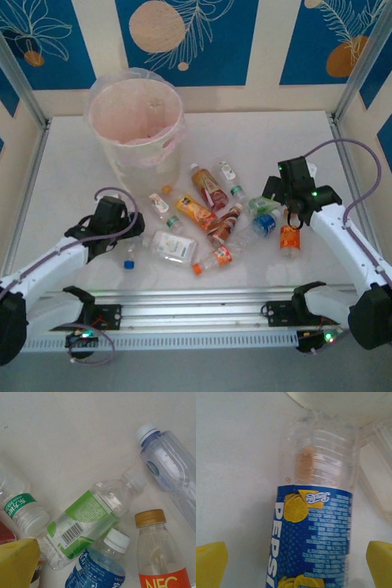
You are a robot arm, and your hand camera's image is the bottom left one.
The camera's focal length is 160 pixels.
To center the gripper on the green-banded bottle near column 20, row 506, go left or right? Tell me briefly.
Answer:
The answer is left.
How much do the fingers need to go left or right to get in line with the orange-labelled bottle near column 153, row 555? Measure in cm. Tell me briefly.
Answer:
Probably 4.3 cm to the right.
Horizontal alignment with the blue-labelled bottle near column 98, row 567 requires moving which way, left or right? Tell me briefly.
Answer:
The blue-labelled bottle near column 98, row 567? left.
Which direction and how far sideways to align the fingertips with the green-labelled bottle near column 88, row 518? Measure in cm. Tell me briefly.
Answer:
About 3.5 cm to the left, I think.
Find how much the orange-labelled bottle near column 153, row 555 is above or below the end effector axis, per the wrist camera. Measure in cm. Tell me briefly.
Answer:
8.2 cm down in the tool frame.
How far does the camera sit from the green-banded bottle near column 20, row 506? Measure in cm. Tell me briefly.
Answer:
It's roughly 21.6 cm from the lens.
